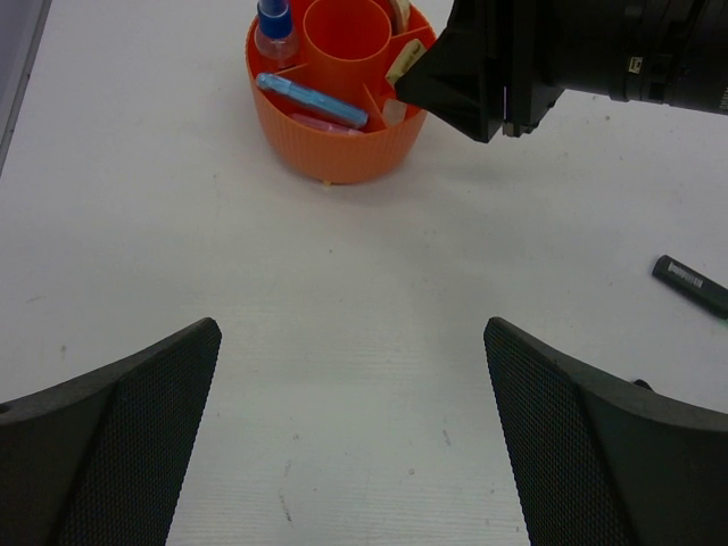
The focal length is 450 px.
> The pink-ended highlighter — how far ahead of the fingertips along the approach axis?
23.0 cm
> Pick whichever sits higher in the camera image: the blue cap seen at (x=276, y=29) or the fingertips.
the blue cap seen at (x=276, y=29)
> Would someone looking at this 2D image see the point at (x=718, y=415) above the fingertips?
no
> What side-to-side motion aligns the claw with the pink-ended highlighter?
left by 3.2 cm
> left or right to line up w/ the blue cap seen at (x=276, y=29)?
left
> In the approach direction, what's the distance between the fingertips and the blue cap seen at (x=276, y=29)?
23.9 cm
